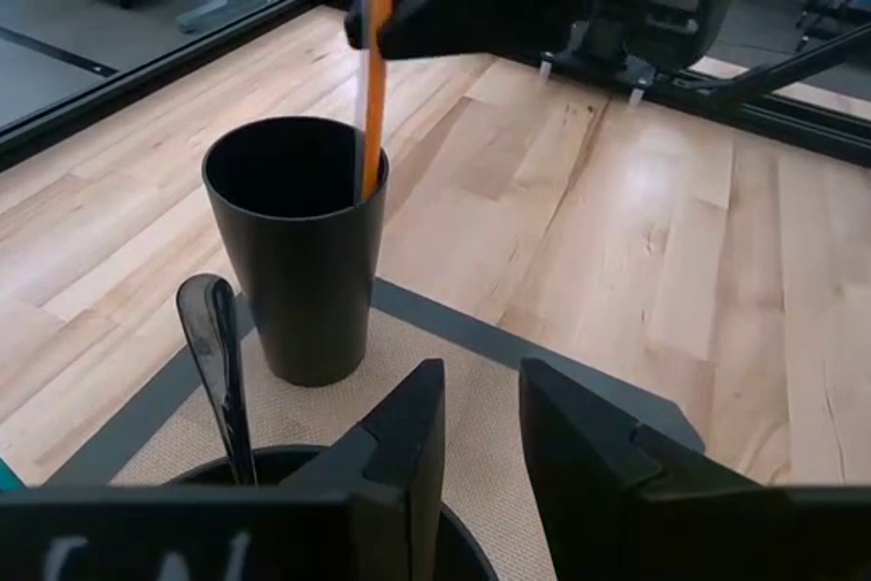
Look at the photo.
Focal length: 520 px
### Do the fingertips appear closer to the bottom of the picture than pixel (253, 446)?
no

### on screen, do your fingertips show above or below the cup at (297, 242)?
below

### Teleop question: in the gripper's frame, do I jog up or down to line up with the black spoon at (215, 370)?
down

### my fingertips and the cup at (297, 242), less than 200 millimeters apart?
yes

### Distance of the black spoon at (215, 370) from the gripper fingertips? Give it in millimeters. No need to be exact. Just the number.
117

